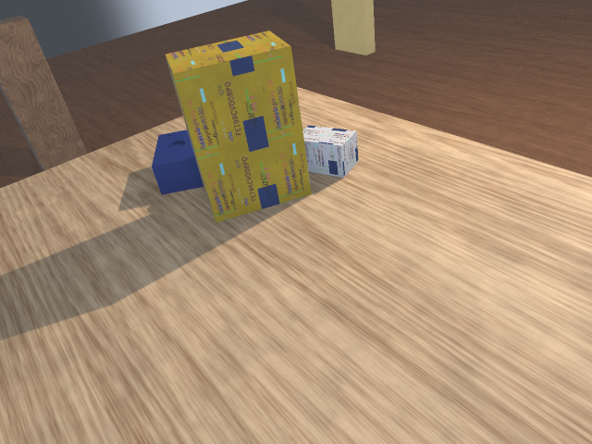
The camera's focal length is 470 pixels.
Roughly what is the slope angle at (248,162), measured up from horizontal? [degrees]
90

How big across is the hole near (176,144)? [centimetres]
3

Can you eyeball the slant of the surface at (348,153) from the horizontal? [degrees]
90

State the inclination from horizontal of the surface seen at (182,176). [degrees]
90

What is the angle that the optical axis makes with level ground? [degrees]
35

